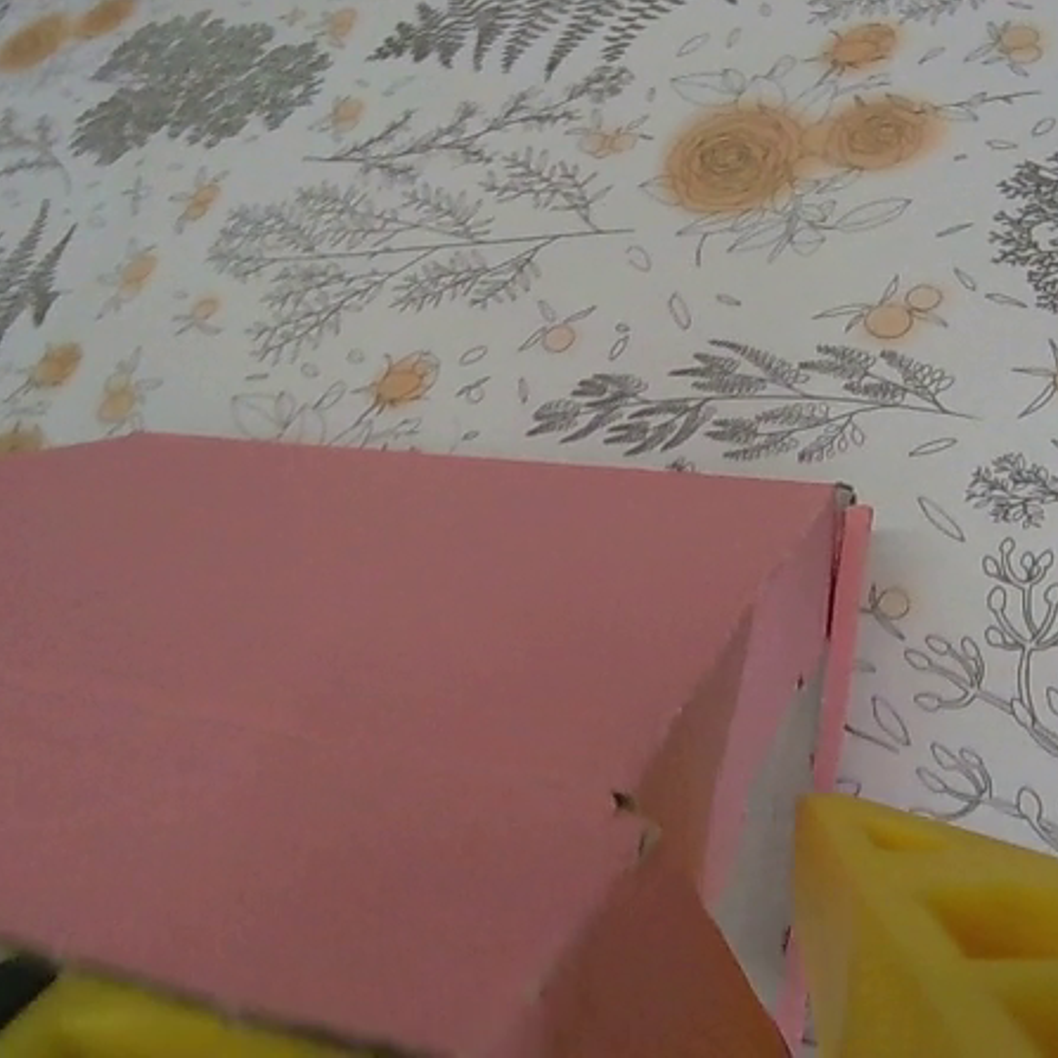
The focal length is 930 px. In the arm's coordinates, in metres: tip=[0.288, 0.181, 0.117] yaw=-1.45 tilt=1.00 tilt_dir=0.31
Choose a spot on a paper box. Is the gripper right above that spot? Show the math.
Paper box: at (403, 751)
Going straight down, the gripper lands at: (624, 841)
Offset right in the image ≈ -0.014 m
Offset up in the image ≈ 0.005 m
Image right, in the arm's axes = (cos(yaw), sin(yaw)) = (cos(-1.45), sin(-1.45)) = (0.121, -0.993)
Image up, in the arm's axes = (-sin(yaw), cos(yaw)) = (0.993, 0.121)
Move = offset right * image right + offset up * image up = -0.014 * (0.121, -0.993) + 0.005 * (0.993, 0.121) = (0.003, 0.015) m
Target = tip + move = (0.288, 0.181) + (0.003, 0.015) = (0.291, 0.196) m
Distance to move = sqrt(0.003^2 + 0.015^2) = 0.015 m
Lined up (within 0.02 m)? 0.015 < 0.02, so yes
